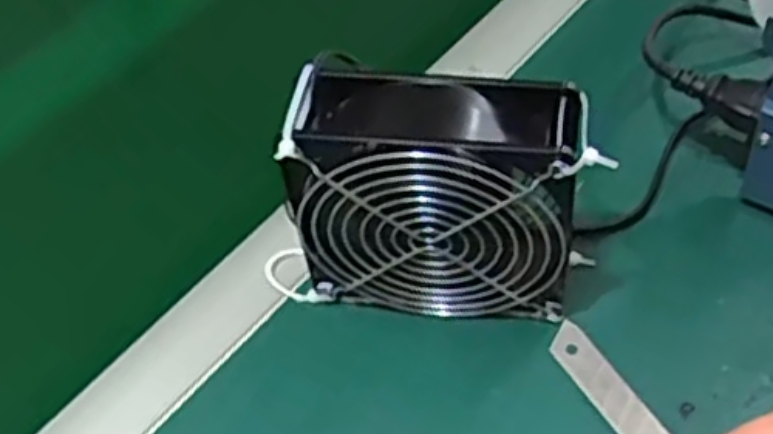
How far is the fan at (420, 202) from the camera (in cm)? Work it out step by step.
Endpoints: (275, 161), (617, 161)
Real size ≈ 15.5 cm
Size in pixels = 617 − 275 = 342 px
Focal length ≈ 980 px
Depth = focal length × real size ÷ size in pixels = 980 × 15.5 ÷ 342 = 44.4 cm
